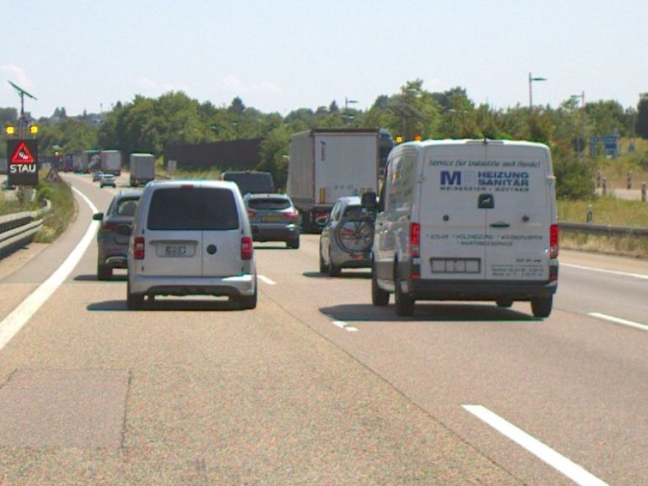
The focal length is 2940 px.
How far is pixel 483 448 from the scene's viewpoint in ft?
59.8

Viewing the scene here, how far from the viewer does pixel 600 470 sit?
1672 centimetres

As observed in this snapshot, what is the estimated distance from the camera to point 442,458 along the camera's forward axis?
1764 cm

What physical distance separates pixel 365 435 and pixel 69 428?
195cm

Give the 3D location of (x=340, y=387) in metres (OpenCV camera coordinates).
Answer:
(0.13, 1.17, 23.95)

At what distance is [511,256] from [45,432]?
1790 centimetres

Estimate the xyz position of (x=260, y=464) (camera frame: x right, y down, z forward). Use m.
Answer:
(-0.37, 1.29, 17.15)

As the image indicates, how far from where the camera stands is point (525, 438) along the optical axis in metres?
19.1

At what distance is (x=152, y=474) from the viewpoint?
54.0 feet

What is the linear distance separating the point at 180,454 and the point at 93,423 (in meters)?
2.42

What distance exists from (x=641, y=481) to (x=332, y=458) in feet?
6.76

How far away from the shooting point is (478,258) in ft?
119

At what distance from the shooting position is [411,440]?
62.2 ft

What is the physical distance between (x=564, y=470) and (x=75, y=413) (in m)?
5.02

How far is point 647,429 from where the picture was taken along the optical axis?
64.8 ft

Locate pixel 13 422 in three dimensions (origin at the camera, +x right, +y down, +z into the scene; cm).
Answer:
(-211, 121, 1986)

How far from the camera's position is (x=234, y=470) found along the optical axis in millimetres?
16744

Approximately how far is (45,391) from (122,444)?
193 inches

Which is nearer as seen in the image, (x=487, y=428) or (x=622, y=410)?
(x=487, y=428)
